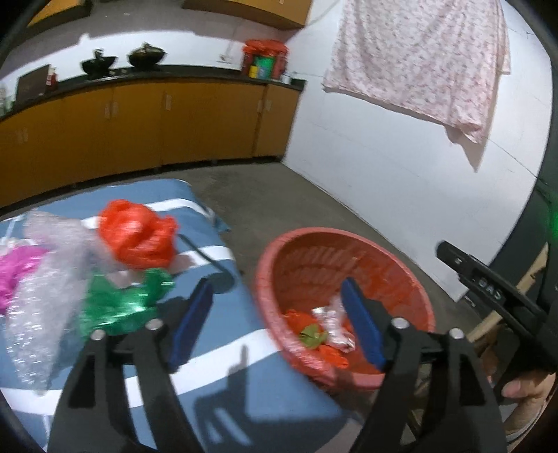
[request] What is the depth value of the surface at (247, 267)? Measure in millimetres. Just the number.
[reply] 923
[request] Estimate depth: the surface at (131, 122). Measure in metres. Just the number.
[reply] 1.039
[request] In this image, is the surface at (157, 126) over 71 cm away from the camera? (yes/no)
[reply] Yes
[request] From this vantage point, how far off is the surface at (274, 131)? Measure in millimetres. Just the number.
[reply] 1774
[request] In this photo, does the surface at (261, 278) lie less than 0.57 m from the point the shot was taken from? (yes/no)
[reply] Yes
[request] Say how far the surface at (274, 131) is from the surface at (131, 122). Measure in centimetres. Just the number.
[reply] 120.1
